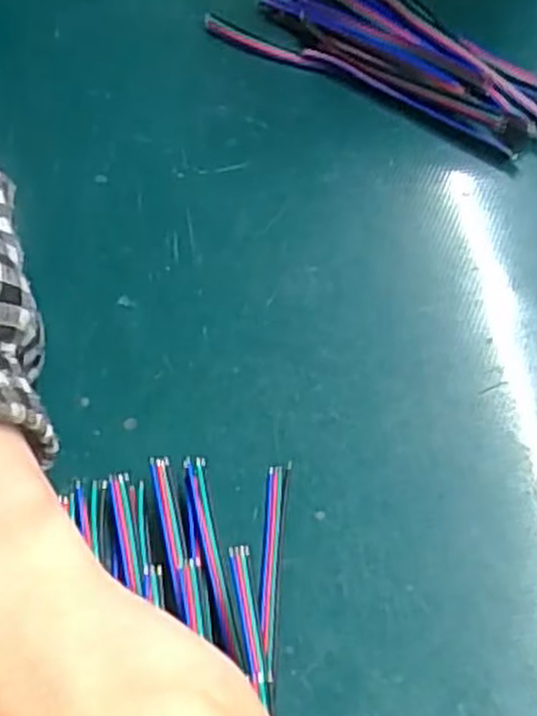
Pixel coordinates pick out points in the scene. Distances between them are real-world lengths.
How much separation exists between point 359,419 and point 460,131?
12.6cm

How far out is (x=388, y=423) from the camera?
0.244m

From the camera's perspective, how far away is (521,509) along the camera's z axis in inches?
8.95

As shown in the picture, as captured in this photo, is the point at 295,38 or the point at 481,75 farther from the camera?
the point at 295,38

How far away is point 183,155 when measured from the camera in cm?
30.9

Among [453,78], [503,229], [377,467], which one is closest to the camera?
[377,467]

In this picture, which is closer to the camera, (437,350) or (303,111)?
(437,350)

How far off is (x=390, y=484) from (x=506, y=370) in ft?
0.184

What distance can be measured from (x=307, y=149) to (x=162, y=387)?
0.375 ft

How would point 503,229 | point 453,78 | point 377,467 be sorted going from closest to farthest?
point 377,467, point 503,229, point 453,78

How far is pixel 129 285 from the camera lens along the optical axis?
0.915 feet

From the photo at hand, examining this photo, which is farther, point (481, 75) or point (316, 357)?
point (481, 75)

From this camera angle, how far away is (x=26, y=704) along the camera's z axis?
0.141m

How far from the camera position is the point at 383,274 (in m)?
0.276

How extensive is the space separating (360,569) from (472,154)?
16.5 centimetres

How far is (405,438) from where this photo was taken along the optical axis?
0.792 feet

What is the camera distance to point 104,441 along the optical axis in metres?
0.249

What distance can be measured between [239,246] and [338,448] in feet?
0.287

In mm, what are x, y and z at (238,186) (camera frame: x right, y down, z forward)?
(-11, -63, 301)

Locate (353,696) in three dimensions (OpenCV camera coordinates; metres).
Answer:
(0.023, 0.091, 0.204)

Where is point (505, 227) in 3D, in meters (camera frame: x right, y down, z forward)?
(0.085, -0.046, 0.280)

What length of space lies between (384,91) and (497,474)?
0.163m

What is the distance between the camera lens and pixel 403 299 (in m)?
0.268
